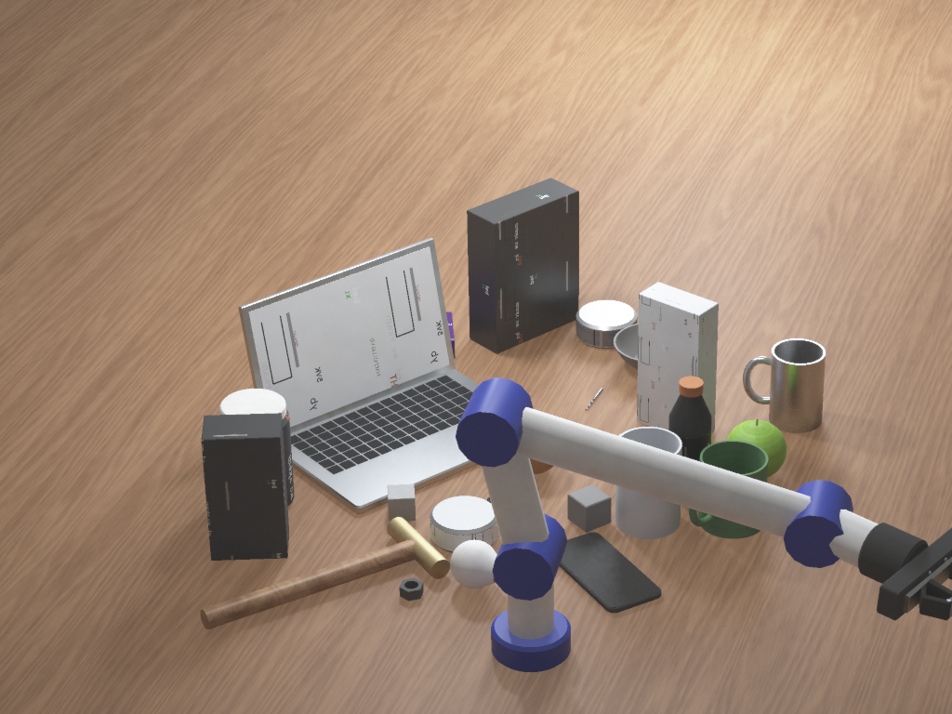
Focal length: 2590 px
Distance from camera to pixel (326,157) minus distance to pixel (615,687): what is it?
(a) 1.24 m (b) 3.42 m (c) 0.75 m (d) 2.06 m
a

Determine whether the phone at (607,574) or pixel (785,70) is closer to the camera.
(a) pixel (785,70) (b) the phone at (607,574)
b

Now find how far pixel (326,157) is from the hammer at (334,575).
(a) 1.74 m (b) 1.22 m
b

